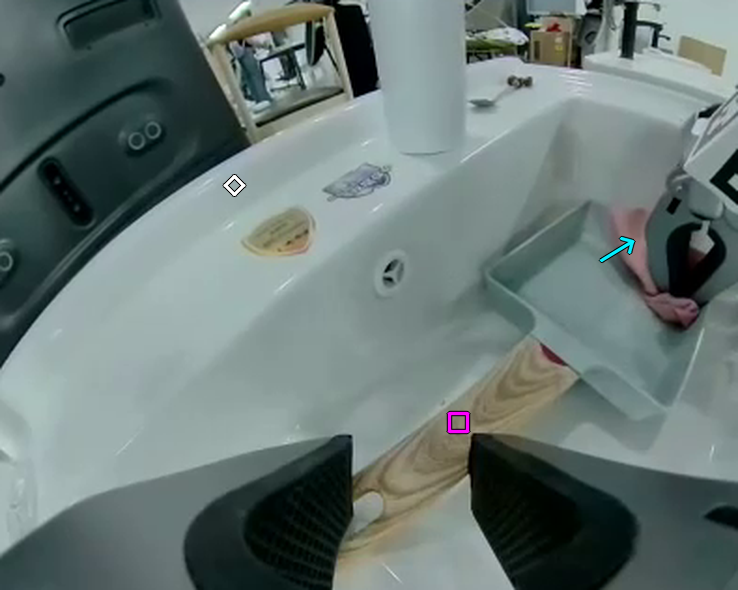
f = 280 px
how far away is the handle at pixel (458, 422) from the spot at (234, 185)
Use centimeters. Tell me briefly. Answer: Around 18.0 cm, point to point.
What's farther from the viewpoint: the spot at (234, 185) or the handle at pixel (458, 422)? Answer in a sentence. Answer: The spot at (234, 185) is the more distant one.
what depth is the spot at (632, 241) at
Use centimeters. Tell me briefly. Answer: 19.4 cm or so.
